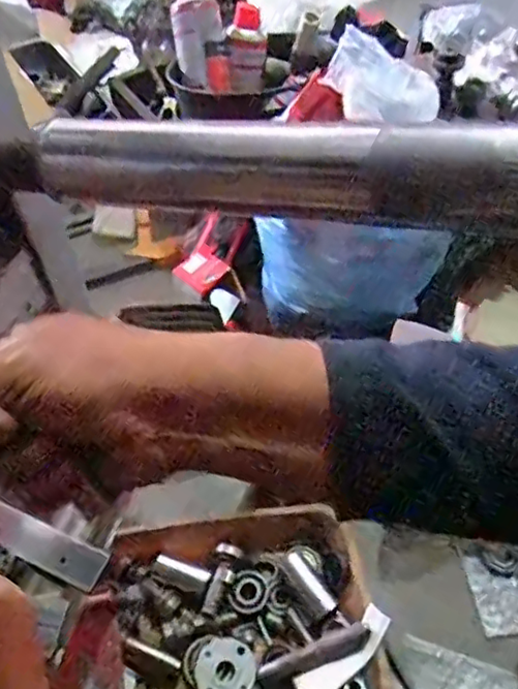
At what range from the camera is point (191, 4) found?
0.867 metres

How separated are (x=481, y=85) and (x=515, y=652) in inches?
25.34

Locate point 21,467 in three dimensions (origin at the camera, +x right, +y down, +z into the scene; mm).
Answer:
(-105, 54, 292)

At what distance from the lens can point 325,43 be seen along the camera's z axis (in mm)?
909

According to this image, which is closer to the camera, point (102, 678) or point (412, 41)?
point (102, 678)

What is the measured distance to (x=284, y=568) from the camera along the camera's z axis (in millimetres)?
649

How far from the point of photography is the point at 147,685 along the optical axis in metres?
0.612

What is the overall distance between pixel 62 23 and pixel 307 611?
133.1 centimetres

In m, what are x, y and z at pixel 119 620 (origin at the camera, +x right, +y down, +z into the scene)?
(-0.132, 0.262, 0.635)

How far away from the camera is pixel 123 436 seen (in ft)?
0.944

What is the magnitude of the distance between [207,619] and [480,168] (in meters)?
0.588

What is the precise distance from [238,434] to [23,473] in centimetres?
9.7

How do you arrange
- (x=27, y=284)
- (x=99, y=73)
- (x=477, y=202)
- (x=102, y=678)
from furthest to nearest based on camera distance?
1. (x=99, y=73)
2. (x=102, y=678)
3. (x=27, y=284)
4. (x=477, y=202)

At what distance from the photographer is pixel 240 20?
0.904 meters

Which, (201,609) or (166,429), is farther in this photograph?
(201,609)

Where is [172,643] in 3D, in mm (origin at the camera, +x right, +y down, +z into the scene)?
(-82, 282, 634)

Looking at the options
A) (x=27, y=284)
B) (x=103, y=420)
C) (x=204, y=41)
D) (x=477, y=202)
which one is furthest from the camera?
(x=204, y=41)

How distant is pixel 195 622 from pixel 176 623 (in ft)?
0.062

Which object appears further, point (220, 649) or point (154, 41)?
point (154, 41)

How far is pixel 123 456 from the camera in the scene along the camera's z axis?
0.968 feet

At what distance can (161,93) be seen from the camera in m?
1.159

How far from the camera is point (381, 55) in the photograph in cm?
66.8

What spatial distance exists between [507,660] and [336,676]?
0.174 meters
